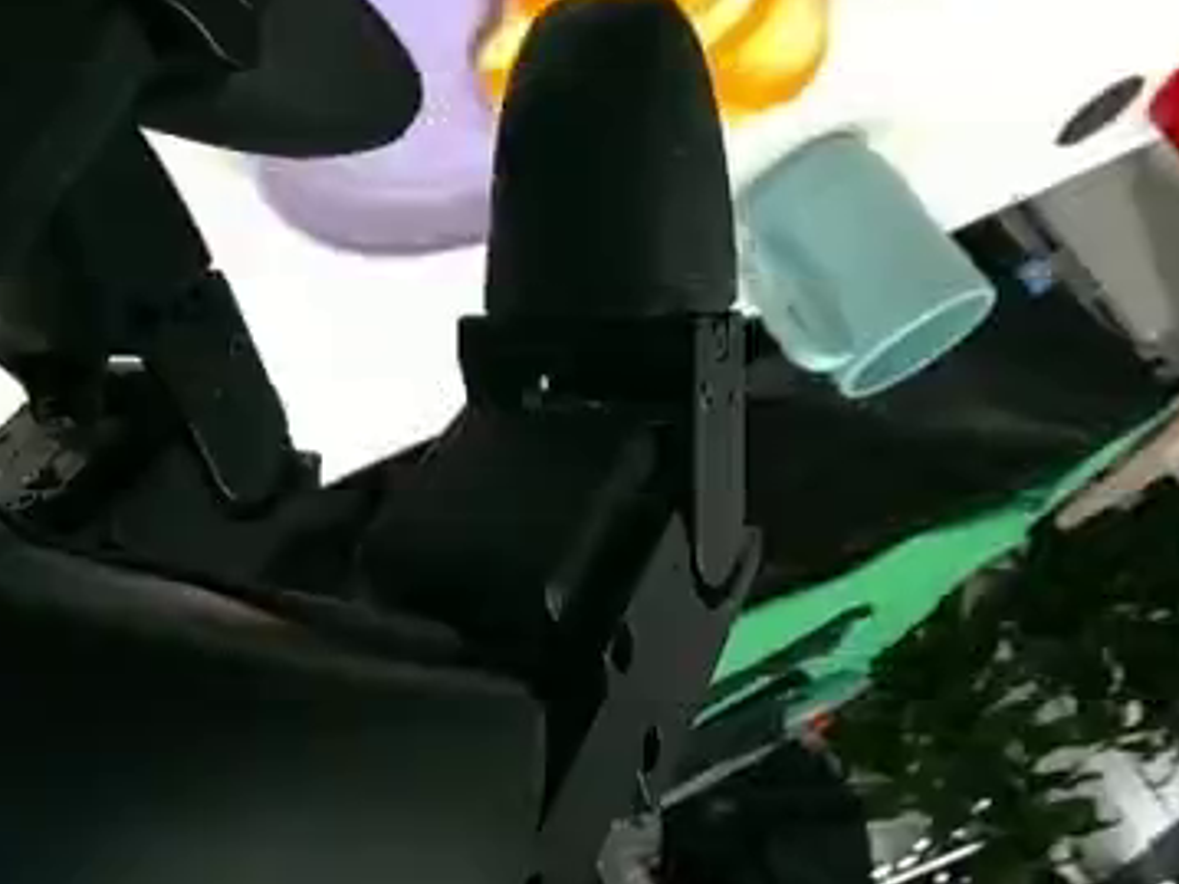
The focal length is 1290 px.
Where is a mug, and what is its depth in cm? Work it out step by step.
Pixel: (858, 284)
Endpoints: (766, 172), (927, 364)
Apparent size = sqrt((927 - 766)**2 + (364 - 172)**2) = 251 px
Real size ~ 11.0 cm
Distance from the camera = focal length * real size / apparent size = 1290 * 11.0 / 251 = 56.5 cm
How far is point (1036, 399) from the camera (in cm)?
113.9
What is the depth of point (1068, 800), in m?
3.355
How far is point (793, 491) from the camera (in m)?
1.051
